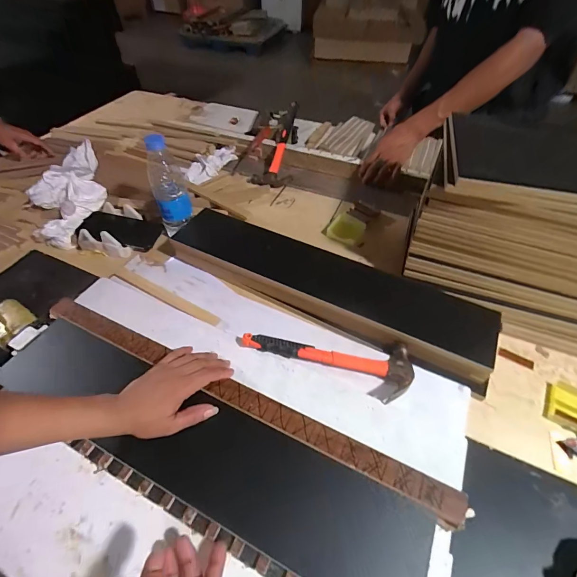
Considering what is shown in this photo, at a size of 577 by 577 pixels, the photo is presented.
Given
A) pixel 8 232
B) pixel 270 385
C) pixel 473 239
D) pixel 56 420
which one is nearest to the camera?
pixel 56 420

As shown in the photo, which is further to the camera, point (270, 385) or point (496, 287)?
point (496, 287)

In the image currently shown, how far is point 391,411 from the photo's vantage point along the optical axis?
44.7 centimetres

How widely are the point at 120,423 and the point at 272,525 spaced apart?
0.696 feet

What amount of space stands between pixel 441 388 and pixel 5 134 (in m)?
1.14

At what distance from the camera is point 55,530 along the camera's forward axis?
1.212 feet

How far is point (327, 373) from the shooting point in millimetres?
480

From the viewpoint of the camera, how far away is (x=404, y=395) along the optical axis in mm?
460

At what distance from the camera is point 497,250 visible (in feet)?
1.76

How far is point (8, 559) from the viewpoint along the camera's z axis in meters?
0.35

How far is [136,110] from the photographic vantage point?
1049 millimetres

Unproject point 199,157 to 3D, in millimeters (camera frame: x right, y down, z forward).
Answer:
(-226, -333, 842)

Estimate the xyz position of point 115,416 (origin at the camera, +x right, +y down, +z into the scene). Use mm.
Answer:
(-192, 143, 367)

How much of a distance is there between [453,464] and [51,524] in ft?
1.54

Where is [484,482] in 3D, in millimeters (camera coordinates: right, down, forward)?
(246, 244, 415)

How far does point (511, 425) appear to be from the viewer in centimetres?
46.4

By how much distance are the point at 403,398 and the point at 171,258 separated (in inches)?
19.57

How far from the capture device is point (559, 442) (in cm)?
45.0

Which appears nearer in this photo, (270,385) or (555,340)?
(270,385)

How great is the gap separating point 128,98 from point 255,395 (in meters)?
1.13

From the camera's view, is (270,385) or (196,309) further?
(196,309)

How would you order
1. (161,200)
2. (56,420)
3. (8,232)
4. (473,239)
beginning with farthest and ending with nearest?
1. (8,232)
2. (161,200)
3. (473,239)
4. (56,420)

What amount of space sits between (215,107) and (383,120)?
1.781ft
